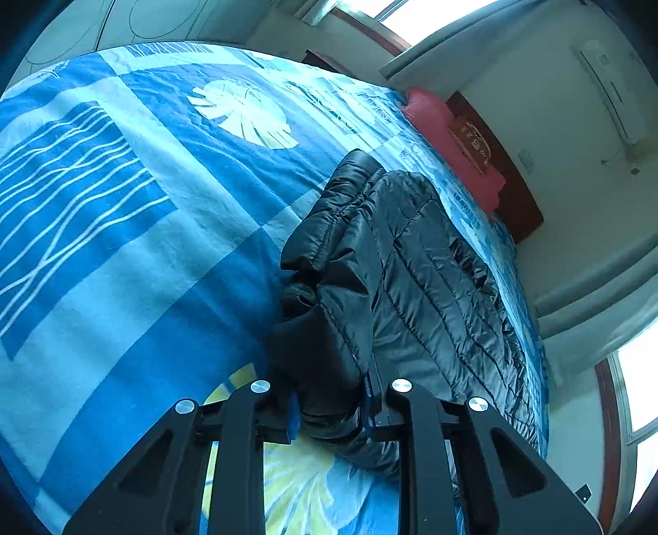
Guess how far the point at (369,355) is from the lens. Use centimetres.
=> Roughly 9.7 cm.
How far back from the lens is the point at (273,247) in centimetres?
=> Roughly 16.8 cm.
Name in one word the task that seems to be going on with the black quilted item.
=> Folding
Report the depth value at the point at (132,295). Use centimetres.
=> Roughly 9.6 cm.
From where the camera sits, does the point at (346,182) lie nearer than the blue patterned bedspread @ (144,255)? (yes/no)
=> No.
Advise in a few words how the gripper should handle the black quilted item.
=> Pinch the fabric edge gently
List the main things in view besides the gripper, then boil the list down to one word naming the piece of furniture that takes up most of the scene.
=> Bed
